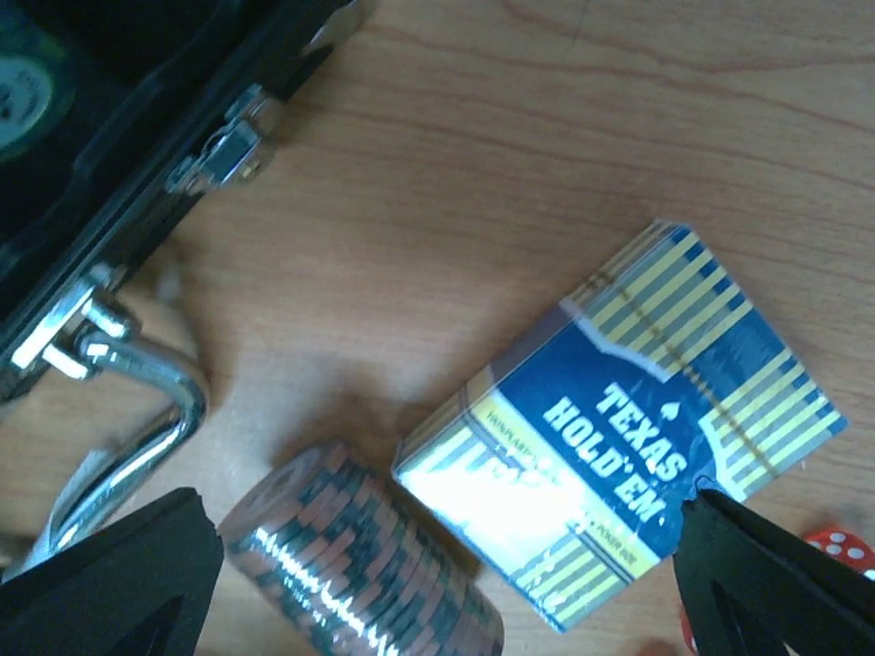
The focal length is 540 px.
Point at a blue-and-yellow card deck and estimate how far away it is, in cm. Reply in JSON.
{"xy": [651, 390], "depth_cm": 12.4}
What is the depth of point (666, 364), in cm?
12.3
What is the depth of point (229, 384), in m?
0.149
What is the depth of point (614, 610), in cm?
16.4
